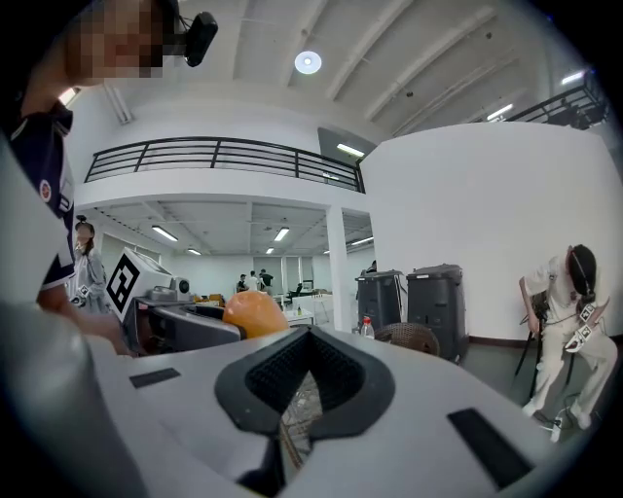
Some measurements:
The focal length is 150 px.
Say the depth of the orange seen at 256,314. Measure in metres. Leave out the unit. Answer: 0.13
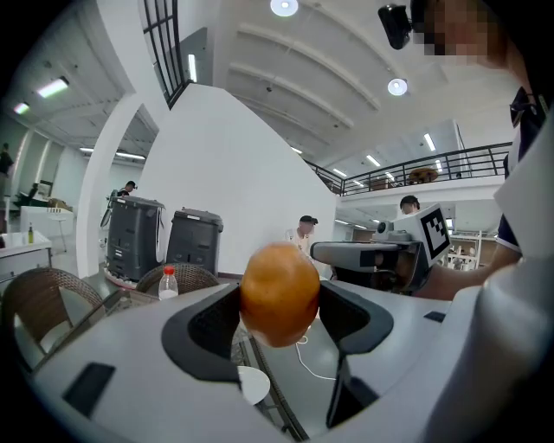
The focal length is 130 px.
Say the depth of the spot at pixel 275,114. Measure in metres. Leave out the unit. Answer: 4.70
